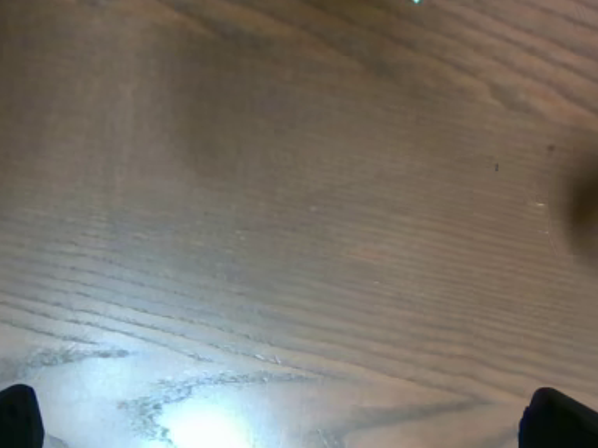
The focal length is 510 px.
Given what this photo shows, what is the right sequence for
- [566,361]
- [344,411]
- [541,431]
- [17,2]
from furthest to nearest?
[566,361]
[344,411]
[17,2]
[541,431]

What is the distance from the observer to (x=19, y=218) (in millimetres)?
261

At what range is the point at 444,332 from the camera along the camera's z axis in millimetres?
316

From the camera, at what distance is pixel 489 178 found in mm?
317

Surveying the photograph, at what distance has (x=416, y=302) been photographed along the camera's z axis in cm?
31.1

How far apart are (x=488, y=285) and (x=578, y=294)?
0.07 meters

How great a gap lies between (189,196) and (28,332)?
11.4 cm

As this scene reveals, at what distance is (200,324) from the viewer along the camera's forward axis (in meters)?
0.28

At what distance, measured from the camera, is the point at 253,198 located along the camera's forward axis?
0.29 m

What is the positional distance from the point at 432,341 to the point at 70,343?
8.36 inches

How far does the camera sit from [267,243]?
0.952 feet

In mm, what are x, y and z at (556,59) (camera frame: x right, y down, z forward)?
(160, -102, 322)

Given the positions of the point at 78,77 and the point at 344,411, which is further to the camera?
the point at 344,411

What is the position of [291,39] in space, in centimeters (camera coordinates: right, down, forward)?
(-0.4, -10.4, 28.7)

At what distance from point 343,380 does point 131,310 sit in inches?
5.17

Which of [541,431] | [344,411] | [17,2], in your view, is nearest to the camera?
[541,431]

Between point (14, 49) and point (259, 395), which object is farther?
point (259, 395)

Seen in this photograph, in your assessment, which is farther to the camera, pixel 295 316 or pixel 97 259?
pixel 295 316

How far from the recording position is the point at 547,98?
32.2 cm

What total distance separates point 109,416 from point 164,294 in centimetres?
7.5

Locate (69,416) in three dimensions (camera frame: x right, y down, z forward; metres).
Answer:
(-0.128, 0.107, 0.272)

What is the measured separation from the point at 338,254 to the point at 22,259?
0.17 meters

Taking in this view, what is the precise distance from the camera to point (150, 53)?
0.889 ft
